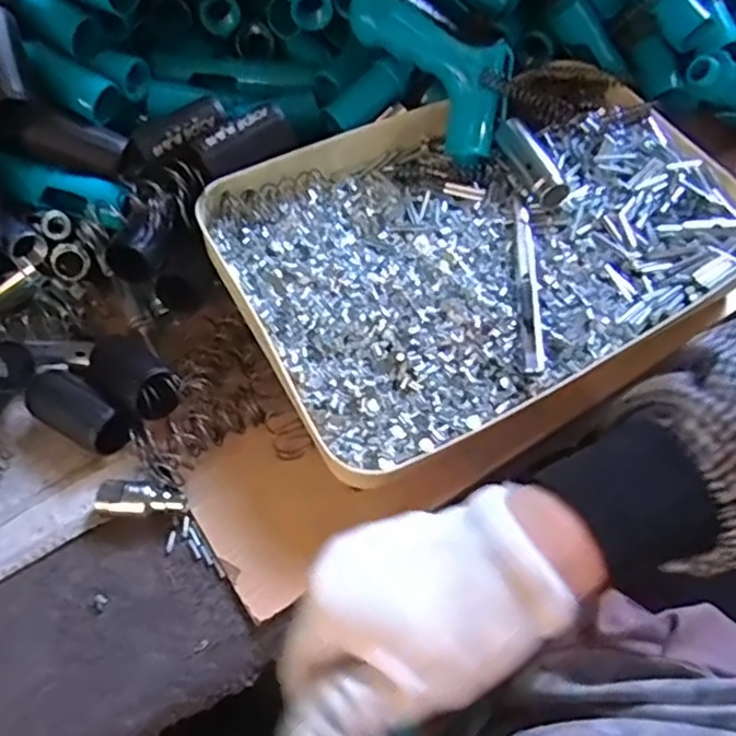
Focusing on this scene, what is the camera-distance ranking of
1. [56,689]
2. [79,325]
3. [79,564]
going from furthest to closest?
[79,325] > [79,564] > [56,689]

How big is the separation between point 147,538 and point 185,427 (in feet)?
0.226

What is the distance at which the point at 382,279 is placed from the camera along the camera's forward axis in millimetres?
420

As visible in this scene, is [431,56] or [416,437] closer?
[416,437]

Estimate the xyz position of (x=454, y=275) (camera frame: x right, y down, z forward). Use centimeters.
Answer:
(5.1, -5.5, 41.6)

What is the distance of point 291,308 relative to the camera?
41.0cm

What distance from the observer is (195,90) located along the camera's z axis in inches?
20.62

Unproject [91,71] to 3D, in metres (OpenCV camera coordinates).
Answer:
(-0.185, -0.197, 0.463)

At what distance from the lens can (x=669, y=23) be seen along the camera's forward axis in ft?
1.701

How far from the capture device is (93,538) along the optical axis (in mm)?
397

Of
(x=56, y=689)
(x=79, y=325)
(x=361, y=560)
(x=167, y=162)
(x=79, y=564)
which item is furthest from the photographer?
(x=79, y=325)

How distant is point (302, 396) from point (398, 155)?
227 millimetres

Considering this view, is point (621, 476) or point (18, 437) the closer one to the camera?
point (621, 476)

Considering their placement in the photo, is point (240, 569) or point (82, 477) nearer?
point (240, 569)

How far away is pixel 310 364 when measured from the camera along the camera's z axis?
389 mm

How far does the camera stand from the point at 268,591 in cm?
37.2

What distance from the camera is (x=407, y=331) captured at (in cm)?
39.2

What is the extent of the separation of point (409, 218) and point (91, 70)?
9.22 inches

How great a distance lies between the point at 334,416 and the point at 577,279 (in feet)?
0.580

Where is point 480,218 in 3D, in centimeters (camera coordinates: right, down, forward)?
(7.4, -9.8, 46.3)

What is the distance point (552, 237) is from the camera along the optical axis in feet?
1.487

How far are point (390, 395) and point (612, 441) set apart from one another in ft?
0.430

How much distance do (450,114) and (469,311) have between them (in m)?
0.174
